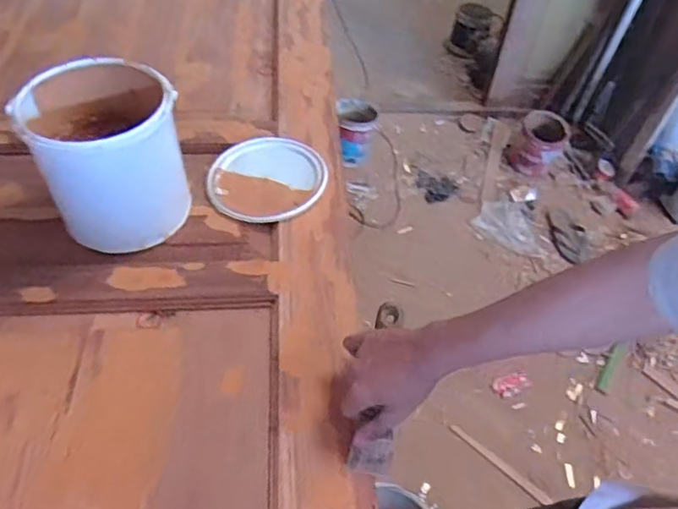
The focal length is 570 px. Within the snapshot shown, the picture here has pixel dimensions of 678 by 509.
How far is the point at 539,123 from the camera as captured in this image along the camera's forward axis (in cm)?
230.2

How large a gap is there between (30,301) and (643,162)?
7.409ft

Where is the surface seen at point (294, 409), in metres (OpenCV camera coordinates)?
(-0.050, 0.174, 0.644)

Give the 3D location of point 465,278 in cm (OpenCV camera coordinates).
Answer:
(42.9, 8.2, 194.7)

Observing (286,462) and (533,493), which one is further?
(533,493)

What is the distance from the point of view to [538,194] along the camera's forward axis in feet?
7.449

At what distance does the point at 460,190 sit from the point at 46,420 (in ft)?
6.202

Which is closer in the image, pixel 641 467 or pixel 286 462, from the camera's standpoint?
pixel 286 462

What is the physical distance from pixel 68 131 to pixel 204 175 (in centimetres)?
19.8

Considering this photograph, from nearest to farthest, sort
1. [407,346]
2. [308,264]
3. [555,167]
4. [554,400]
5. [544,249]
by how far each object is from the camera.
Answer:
1. [407,346]
2. [308,264]
3. [554,400]
4. [544,249]
5. [555,167]

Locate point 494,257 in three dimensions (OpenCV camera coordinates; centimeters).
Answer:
(55.0, 1.0, 203.5)

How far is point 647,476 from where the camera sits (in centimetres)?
153.8

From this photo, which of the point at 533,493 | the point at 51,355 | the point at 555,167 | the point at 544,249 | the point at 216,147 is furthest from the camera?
the point at 555,167

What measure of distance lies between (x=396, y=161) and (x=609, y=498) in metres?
1.852

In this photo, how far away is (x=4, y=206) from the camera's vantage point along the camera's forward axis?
0.848m

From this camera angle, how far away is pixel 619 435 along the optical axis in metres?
1.584

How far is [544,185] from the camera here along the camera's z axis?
2.341m

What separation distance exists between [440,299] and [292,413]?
49.85 inches

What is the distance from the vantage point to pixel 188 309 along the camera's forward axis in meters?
0.738

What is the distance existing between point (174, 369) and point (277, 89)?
0.553 metres

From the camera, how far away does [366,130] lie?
7.297 feet

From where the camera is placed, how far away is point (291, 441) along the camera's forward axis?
62.2 cm
